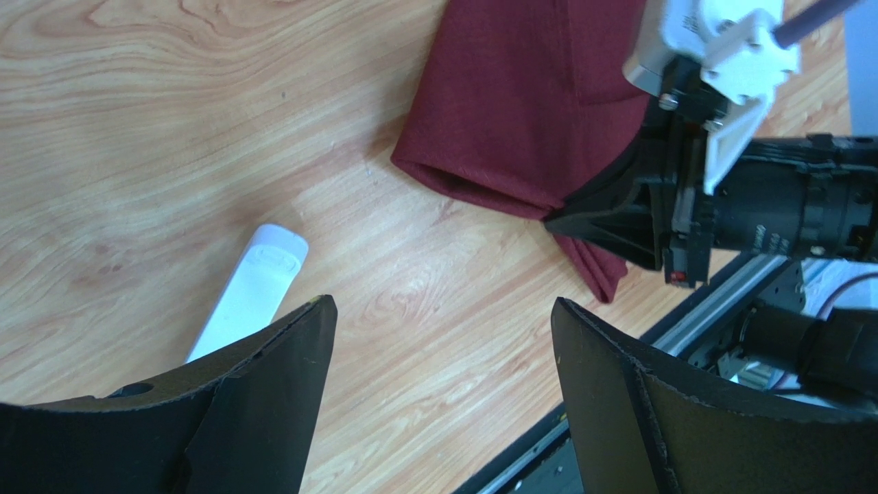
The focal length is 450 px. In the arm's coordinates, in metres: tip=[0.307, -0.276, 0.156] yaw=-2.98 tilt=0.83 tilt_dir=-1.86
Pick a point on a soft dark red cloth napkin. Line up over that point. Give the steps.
Soft dark red cloth napkin: pixel (525, 117)
Spot straight below the gripper: (344, 250)
Error right in the picture ≈ 0.131 m
Error up in the picture ≈ 0.090 m
Picture right, in the arm's axes = (cos(yaw), sin(yaw)) = (cos(-2.98), sin(-2.98)) = (-0.987, -0.161)
Picture up, in the arm's axes = (-sin(yaw), cos(yaw)) = (0.161, -0.987)
Move = error right * picture right + error up * picture up = 0.131 * (-0.987, -0.161) + 0.090 * (0.161, -0.987) = (-0.115, -0.110) m
Goal = tip + move = (0.307, -0.276) + (-0.115, -0.110) = (0.192, -0.386) m
Length of the move = sqrt((-0.115)^2 + (-0.110)^2) = 0.159 m
Already lined up (within 0.02 m)? 0.159 >= 0.02, so no
